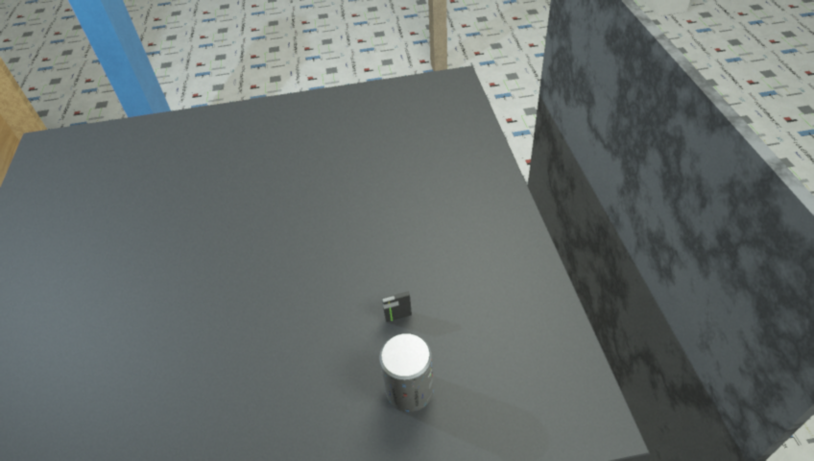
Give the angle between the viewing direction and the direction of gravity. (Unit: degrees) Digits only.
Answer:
42
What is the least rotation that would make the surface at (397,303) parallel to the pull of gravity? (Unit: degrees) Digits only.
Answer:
1
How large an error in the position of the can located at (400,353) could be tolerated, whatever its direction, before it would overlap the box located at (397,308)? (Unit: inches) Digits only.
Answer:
4
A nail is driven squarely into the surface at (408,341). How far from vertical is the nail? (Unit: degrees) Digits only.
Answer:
0
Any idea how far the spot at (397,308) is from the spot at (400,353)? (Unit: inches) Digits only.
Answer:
6
